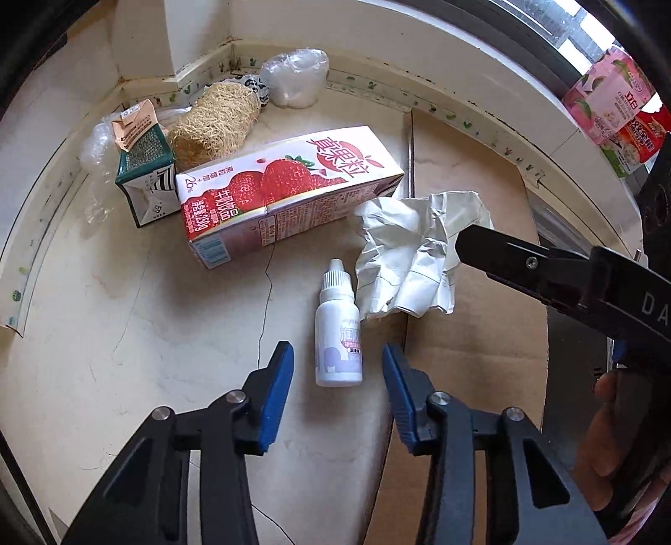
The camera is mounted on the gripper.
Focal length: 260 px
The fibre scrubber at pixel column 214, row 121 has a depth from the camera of 12.7 centimetres.
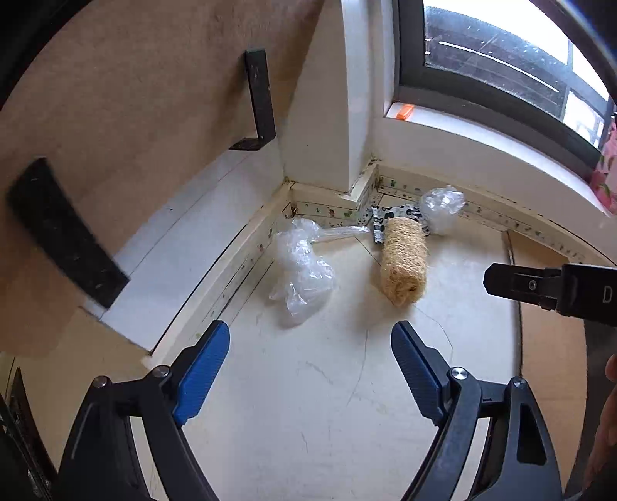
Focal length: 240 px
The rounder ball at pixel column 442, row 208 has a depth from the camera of 23.3 centimetres.
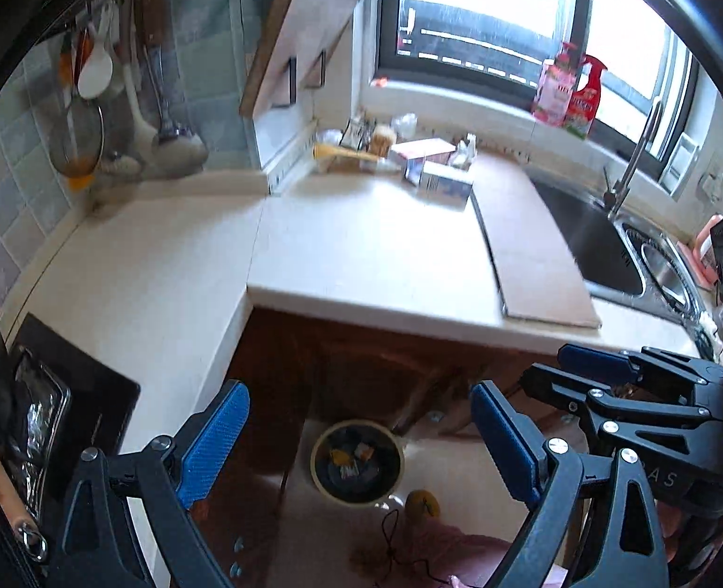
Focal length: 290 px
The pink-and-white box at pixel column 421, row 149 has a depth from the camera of 47.4 centimetres.
